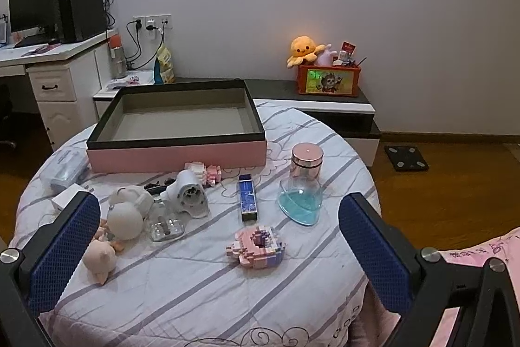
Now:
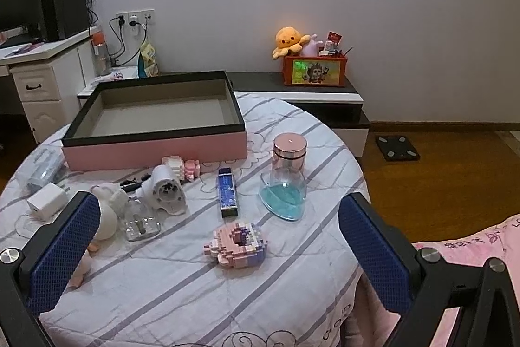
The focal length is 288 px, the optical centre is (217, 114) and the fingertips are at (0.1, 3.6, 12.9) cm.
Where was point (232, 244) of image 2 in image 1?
[253, 246]
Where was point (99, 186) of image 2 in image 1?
[125, 189]
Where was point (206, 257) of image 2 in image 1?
[228, 257]
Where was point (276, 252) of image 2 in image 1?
[293, 254]
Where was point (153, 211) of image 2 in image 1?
[177, 214]
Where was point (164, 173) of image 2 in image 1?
[189, 178]
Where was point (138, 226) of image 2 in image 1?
[163, 227]
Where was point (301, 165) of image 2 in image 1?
[317, 173]
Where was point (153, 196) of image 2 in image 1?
[177, 199]
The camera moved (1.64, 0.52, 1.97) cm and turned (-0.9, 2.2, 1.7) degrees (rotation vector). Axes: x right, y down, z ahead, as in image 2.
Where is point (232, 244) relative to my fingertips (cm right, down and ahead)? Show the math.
Match in image 1: (253, 246)
Lens distortion: too large to triangulate
Depth: about 26.3 cm
Right of the camera: about 1.5 cm
Down from the camera: about 12.9 cm
From the fingertips = (right, down, depth) - fingertips = (1.5, 12.9, 26.3) - (0.1, 3.6, 12.9) = (1.4, 9.3, 13.4) cm
Between the fingers? no
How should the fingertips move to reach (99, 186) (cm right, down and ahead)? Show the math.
Match in image 1: (125, 189)
Lens distortion: too large to triangulate
Depth: about 31.5 cm
Right of the camera: about -14.0 cm
Down from the camera: about 8.7 cm
From the fingertips = (right, down, depth) - fingertips = (-14.0, 8.7, 31.5) - (0.1, 3.6, 12.9) = (-14.1, 5.1, 18.6) cm
Between the fingers? no
